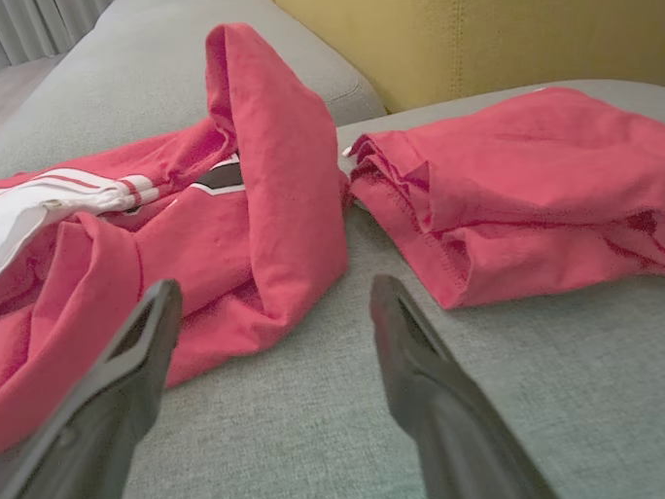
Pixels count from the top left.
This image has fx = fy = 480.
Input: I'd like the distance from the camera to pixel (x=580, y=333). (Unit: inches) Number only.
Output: 7.7
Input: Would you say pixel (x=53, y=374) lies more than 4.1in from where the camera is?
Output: Yes.
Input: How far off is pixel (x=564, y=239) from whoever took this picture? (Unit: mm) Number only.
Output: 191
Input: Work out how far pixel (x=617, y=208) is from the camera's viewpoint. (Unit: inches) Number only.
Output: 7.4
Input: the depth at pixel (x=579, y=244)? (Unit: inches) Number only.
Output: 7.6
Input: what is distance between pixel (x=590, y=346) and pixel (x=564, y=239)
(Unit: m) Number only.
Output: 0.041
